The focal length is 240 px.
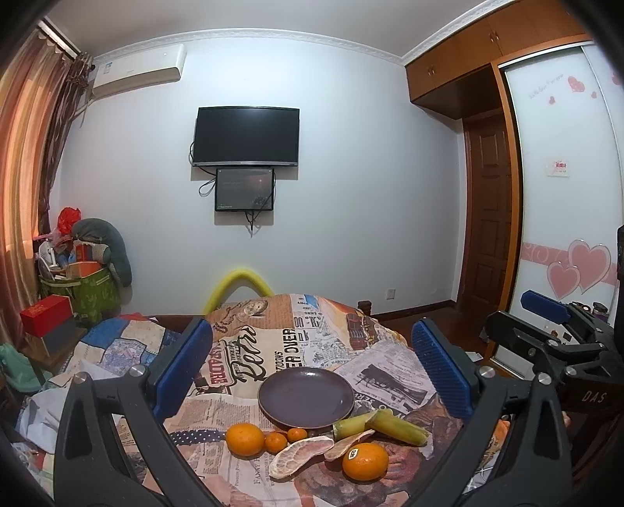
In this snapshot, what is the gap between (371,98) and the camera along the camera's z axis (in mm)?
1712

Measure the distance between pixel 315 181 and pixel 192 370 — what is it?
171.9 cm

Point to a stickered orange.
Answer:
[366, 461]

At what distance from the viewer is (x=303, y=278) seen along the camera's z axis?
180.0 cm

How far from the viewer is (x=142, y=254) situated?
1.432 m

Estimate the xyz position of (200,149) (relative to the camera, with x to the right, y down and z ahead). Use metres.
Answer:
(-0.752, -0.682, 1.380)

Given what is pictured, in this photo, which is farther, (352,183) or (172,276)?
(352,183)

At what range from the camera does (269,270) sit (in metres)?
1.718

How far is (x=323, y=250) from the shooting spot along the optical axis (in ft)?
5.926

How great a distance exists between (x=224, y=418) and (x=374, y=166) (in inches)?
74.63

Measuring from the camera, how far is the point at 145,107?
1248 mm

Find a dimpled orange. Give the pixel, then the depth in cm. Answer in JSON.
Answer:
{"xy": [245, 440], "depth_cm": 27.1}

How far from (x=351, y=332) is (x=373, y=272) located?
127.2cm

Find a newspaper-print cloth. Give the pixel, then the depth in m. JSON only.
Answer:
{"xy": [272, 343], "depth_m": 0.675}

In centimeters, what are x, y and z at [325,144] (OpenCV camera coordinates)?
(9.1, -80.4, 168.0)

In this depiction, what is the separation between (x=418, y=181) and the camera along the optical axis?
195.5 cm

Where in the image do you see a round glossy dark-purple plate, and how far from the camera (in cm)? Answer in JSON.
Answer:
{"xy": [306, 395], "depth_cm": 44.2}

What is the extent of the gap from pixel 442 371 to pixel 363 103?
2.099 meters

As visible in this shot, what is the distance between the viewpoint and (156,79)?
46.61 inches

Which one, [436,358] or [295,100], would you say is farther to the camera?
[295,100]

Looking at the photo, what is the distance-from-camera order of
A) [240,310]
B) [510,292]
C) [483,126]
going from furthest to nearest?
[483,126] → [510,292] → [240,310]
